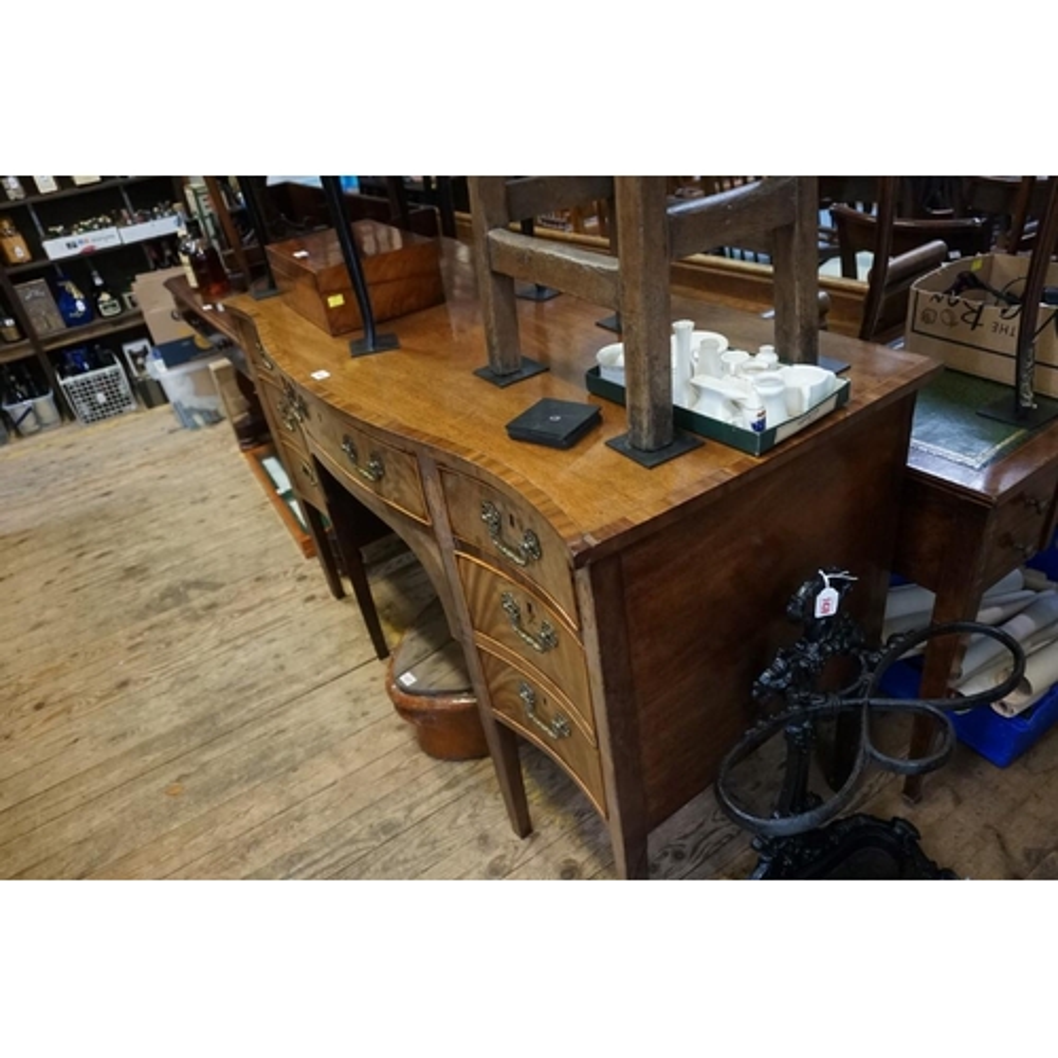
Give the depth of the green tray at (724,428) relative to the camera. Measure in cm. Answer: 180
Distance between the green tray at (724,428) and the black ironwork stand at (862,703) please
Measure in cm. Answer: 51
Range to the black ironwork stand at (862,703), in cm? Answer: 188
How long is the green tray at (724,428) at its longest point, in cm? Answer: 41
